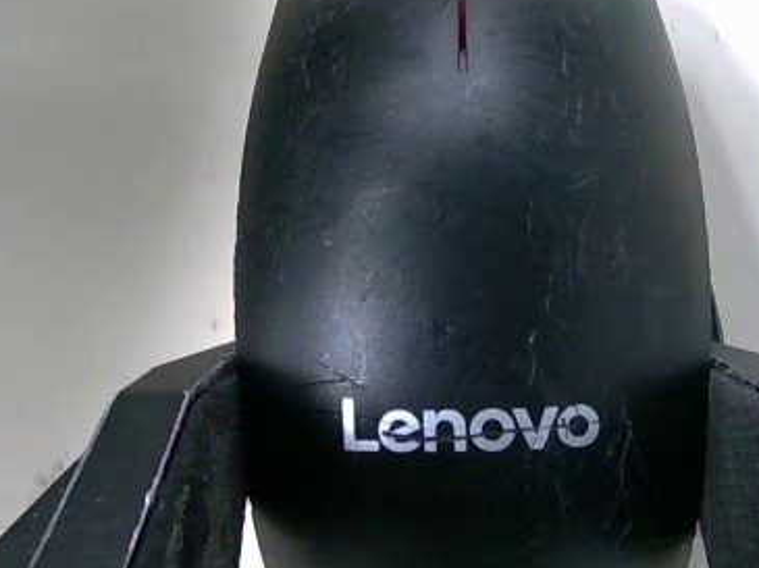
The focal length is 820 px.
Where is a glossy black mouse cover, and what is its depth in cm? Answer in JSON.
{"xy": [473, 275], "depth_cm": 8.2}
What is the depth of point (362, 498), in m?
0.08
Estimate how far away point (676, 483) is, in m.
0.09
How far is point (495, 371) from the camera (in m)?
0.08
